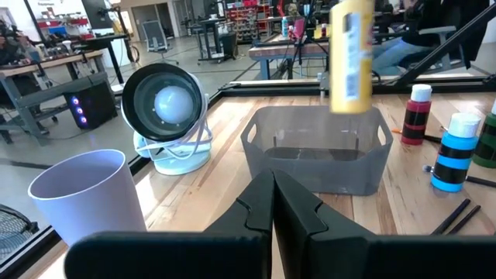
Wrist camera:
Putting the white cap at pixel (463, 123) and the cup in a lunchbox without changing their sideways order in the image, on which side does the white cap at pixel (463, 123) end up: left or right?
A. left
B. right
B
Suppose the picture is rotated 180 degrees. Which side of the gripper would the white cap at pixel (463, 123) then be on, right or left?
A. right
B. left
B
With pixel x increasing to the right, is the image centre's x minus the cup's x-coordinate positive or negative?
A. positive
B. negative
A
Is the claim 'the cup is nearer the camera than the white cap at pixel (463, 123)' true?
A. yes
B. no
A
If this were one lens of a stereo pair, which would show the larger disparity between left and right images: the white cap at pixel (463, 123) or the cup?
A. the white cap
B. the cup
B
